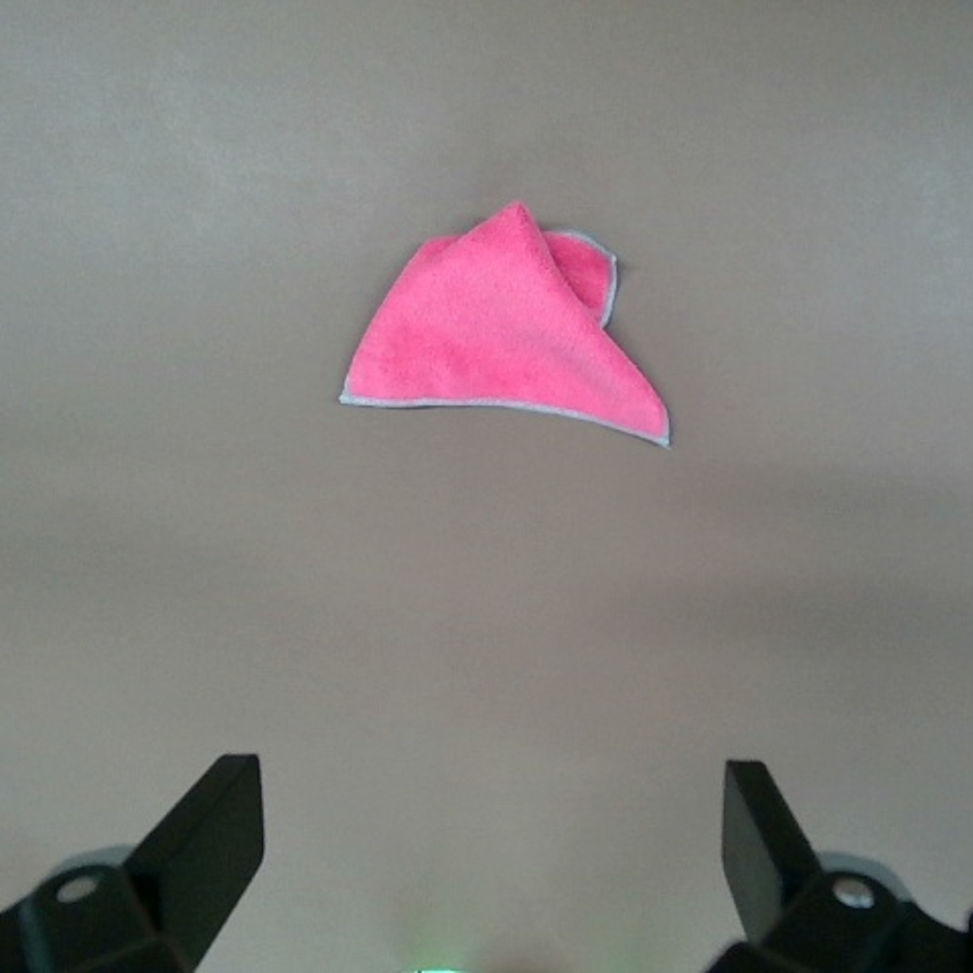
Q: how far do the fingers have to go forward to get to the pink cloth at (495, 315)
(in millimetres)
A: Moving straight along its axis, the tool tip reaches the level of the pink cloth at (495, 315) after 361 mm.
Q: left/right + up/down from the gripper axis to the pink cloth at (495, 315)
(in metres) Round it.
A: In the tool frame, pointing the fingers straight at the pink cloth at (495, 315) calls for a shift of 0.02 m left and 0.13 m up.
